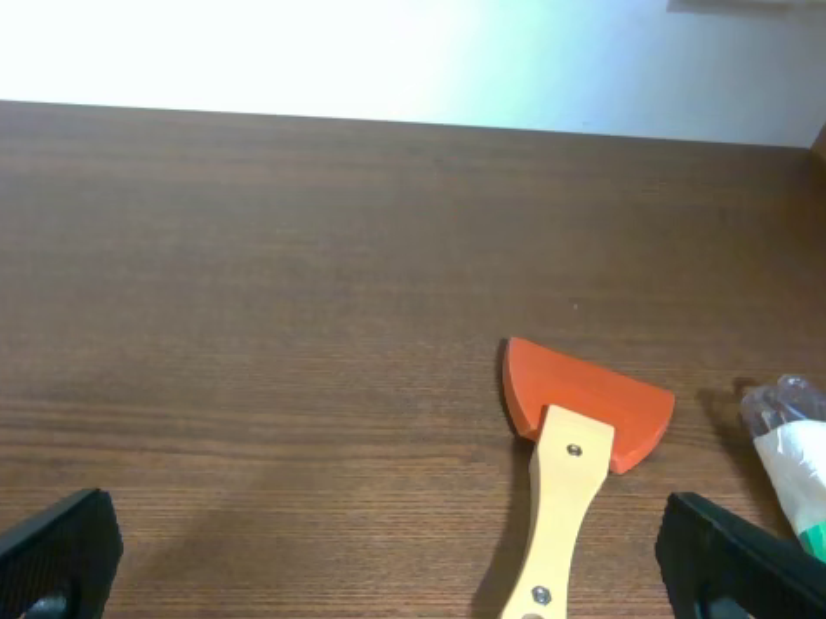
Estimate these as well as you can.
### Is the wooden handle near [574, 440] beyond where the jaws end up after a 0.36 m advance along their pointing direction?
no

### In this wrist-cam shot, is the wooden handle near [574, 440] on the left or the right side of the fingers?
Pretty sure it's right.

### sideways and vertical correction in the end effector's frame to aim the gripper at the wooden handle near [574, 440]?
The gripper should go 0.094 m right and 0.102 m down.

